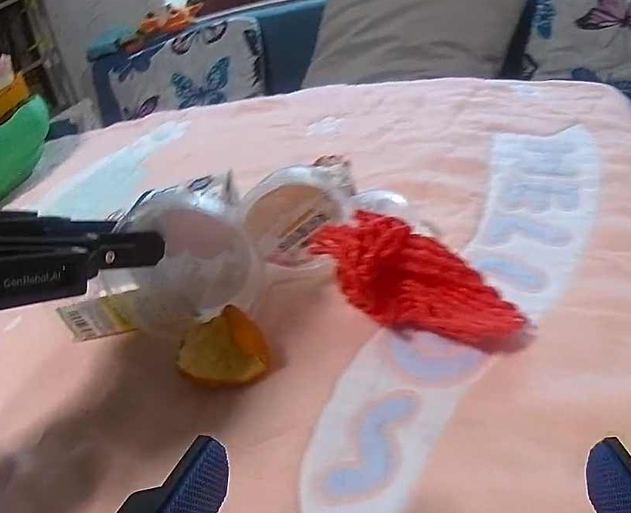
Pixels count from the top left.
Query: Report the depth value at point (x=289, y=65). Answer in cm. Return JSON.
Result: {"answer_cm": 133.9}
Query: Work out how far point (x=113, y=138) is from the camera's viewpoint. Answer in cm. Return JSON.
Result: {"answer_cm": 70.9}
Query: i need the depth for point (x=386, y=296)
Answer in cm. Return JSON.
Result: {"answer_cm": 23.5}
Query: How far from point (x=13, y=224) is point (x=462, y=420) (cm)? Return JSON.
Result: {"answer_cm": 24.9}
Query: So how far away from us is point (x=345, y=167) in this picture (cm)? Return JSON.
Result: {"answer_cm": 31.7}
Query: Point (x=499, y=180) is less than 80 centimeters from camera, true? Return JSON.
Result: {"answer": true}
Query: Camera-to-point (x=462, y=420) range (cm)? Return JSON.
Result: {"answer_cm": 19.8}
